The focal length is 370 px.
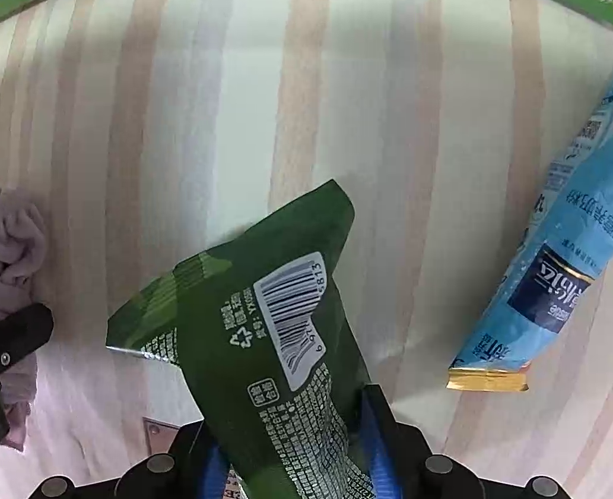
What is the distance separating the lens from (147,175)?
0.390 feet

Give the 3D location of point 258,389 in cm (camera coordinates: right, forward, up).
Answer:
(-1.2, 8.7, -3.5)

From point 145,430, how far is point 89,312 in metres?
0.06

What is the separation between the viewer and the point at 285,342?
0.291ft

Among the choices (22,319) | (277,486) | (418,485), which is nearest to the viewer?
(418,485)

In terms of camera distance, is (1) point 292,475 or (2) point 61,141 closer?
(1) point 292,475

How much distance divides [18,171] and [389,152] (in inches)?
6.03

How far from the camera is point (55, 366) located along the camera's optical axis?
0.14 m

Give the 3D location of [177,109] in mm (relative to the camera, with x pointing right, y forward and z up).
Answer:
(-43, 114, 49)

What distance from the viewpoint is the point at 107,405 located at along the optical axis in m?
0.14

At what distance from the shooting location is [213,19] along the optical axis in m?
0.11

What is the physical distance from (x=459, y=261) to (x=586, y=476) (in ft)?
0.49

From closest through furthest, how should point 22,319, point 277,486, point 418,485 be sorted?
point 418,485, point 277,486, point 22,319

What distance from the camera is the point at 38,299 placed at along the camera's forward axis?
0.13m

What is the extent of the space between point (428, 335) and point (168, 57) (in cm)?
13.3

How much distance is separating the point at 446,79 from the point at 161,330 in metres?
0.11

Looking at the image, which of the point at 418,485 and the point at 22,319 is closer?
the point at 418,485

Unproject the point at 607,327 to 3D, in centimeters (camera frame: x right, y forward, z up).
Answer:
(12.4, 11.0, -2.7)

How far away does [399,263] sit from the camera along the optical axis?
0.12 meters

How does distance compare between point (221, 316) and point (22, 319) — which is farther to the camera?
point (22, 319)

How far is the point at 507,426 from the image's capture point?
12.2cm

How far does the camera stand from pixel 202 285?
0.10 m

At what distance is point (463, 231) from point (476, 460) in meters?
0.10
